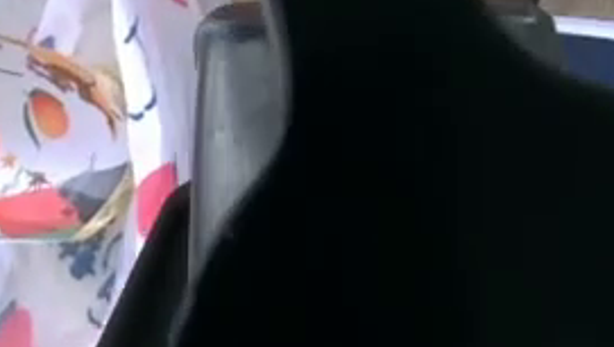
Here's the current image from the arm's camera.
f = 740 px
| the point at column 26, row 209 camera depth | 23 centimeters |
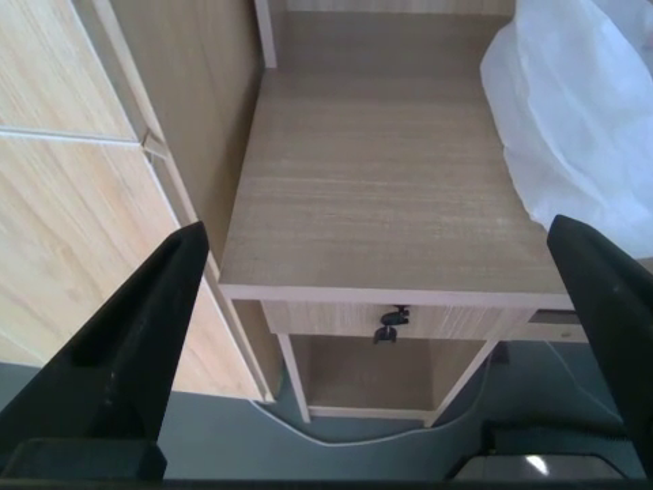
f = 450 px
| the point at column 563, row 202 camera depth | 40 centimeters |
